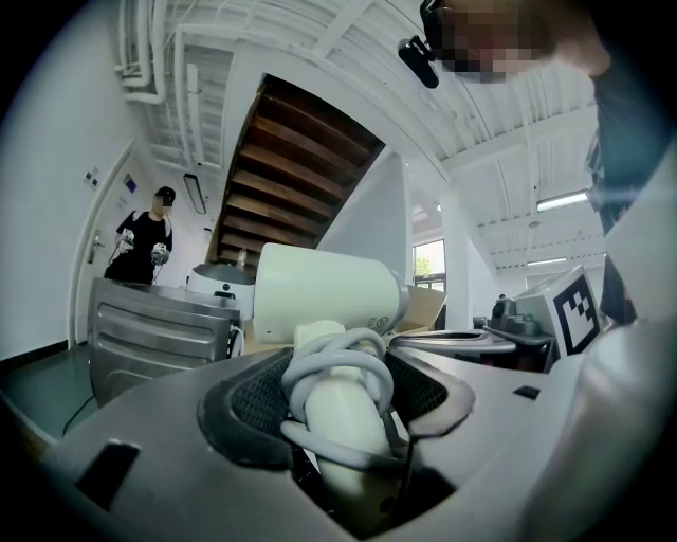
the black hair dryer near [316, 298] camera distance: no black hair dryer in view
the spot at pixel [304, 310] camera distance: 93 mm
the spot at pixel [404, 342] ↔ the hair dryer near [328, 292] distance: 82 mm
